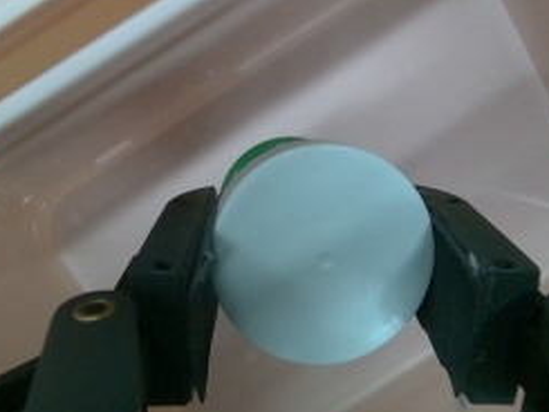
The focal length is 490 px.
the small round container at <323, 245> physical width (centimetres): 4.1
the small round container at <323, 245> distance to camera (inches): 3.5
